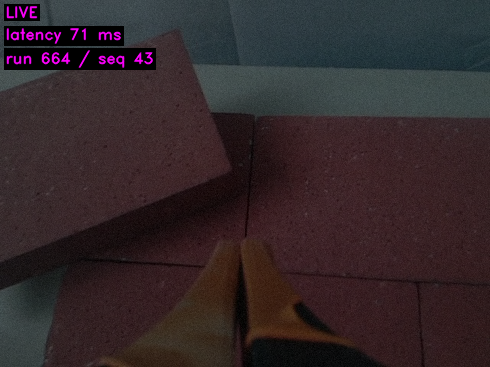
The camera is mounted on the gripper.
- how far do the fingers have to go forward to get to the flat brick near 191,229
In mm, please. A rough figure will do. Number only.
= 135
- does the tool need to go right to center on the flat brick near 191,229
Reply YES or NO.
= NO
